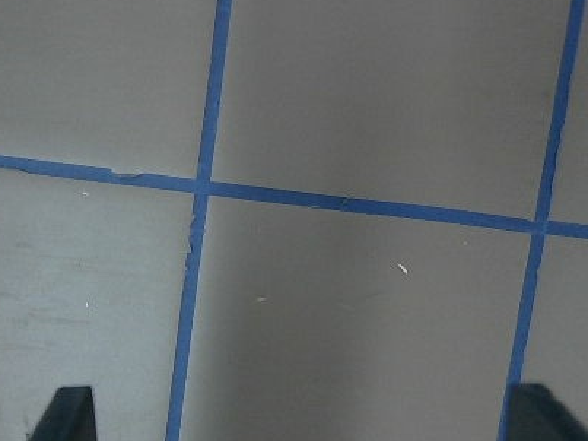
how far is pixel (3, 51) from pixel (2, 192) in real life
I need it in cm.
9.7 cm
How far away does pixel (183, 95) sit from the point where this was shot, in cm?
47.1 cm
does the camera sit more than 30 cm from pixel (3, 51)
Yep
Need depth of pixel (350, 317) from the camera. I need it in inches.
19.2 in
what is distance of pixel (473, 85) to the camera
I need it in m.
0.494 m
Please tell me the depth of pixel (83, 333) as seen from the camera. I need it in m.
0.470 m
